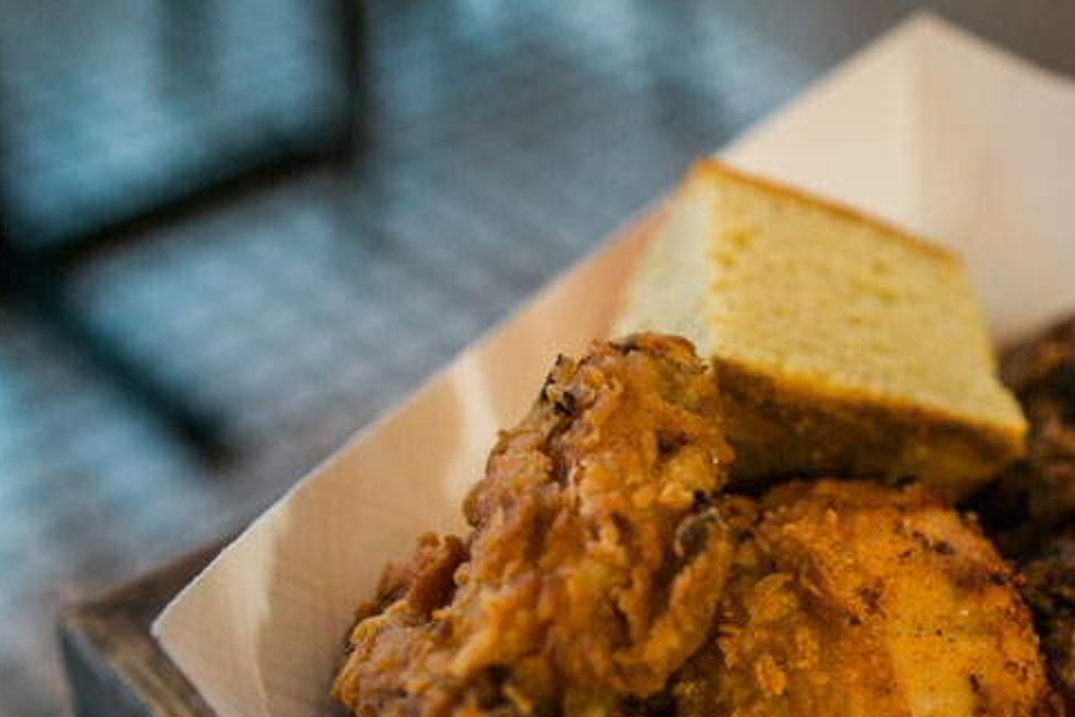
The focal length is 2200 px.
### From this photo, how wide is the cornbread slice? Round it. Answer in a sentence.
The cornbread slice has a width of 4 cm.

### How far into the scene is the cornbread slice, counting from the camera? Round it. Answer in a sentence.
The cornbread slice has a depth from the camera of 33 cm.

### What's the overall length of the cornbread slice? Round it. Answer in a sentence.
Tip to tip, the cornbread slice measures about 6 cm.

